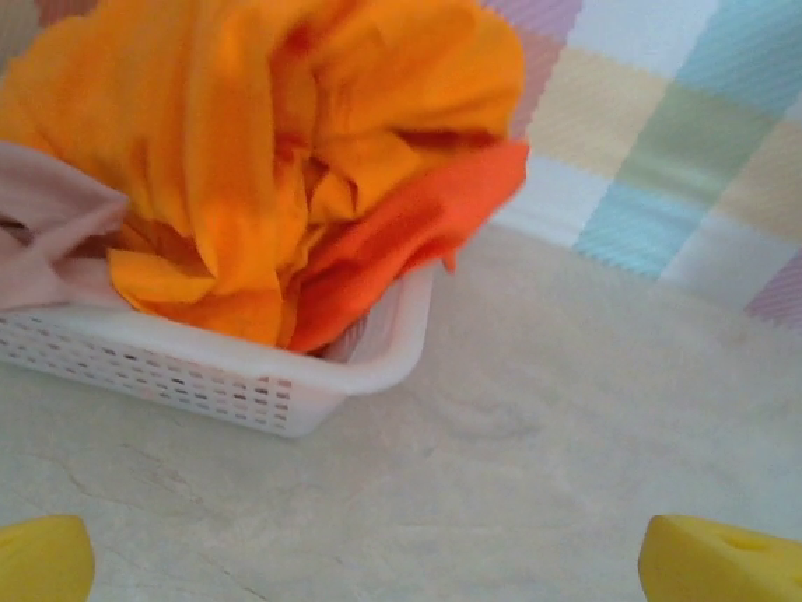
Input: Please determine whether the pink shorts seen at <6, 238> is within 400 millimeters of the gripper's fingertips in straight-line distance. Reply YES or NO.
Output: YES
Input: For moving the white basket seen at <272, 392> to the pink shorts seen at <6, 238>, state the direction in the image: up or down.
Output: Up
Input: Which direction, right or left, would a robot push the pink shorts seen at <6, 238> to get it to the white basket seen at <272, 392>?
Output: Right
